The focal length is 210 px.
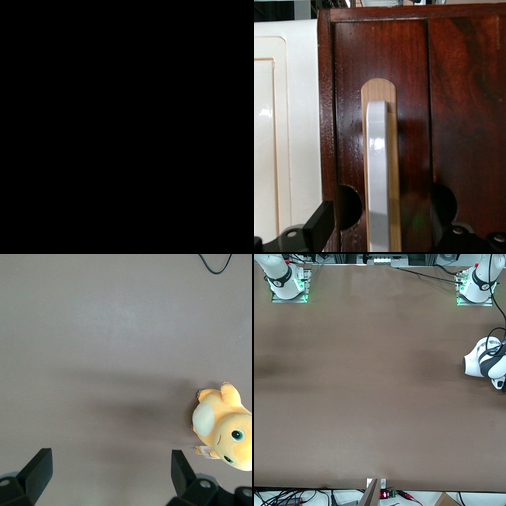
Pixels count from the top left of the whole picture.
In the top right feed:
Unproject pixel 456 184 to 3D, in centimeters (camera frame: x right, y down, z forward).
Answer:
(6.5, 5.0, 17.0)

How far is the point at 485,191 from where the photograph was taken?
0.17m

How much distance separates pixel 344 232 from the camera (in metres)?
0.18

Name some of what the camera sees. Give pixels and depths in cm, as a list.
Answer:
- handle bar [378,180]: 14.8 cm

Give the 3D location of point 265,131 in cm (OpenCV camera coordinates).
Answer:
(-10.2, 0.5, 19.1)

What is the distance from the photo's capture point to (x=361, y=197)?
18.1 centimetres

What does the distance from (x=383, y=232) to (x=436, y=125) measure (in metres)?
0.09

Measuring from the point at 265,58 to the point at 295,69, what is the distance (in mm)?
29

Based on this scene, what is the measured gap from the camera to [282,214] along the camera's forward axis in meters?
0.19

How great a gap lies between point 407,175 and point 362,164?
4.0 cm

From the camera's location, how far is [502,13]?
167 millimetres

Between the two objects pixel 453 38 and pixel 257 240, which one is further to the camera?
pixel 453 38

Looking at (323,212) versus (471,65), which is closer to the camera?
(323,212)

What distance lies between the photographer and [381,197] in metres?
0.15

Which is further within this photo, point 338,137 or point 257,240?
point 338,137

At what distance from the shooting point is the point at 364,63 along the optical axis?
0.592ft

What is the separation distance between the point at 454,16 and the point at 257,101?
0.19 meters

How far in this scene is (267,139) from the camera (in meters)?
0.19
